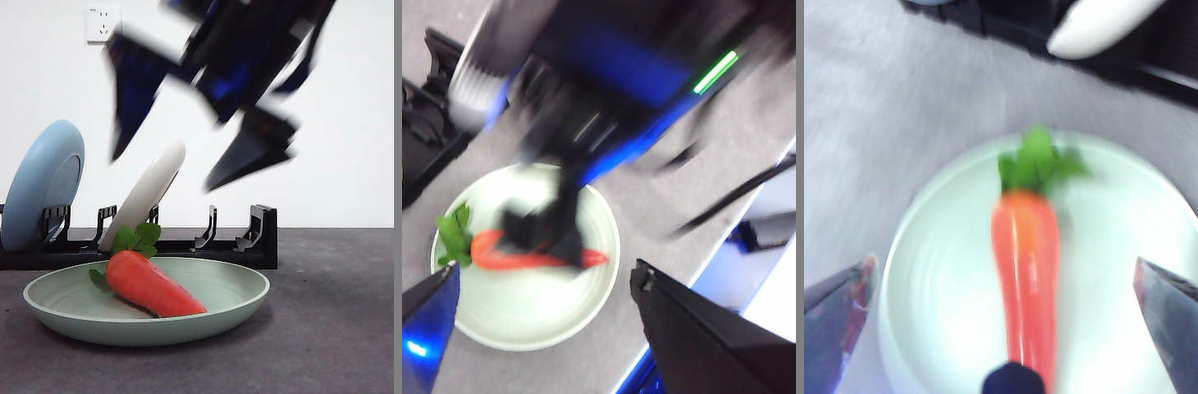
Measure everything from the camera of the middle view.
**Is the plate at (524, 319) rightward of where the gripper currently is? (Y/N)**
N

**What is the distance between the camera and the plate at (524, 319) in centimetres? Just the number.**
37.8

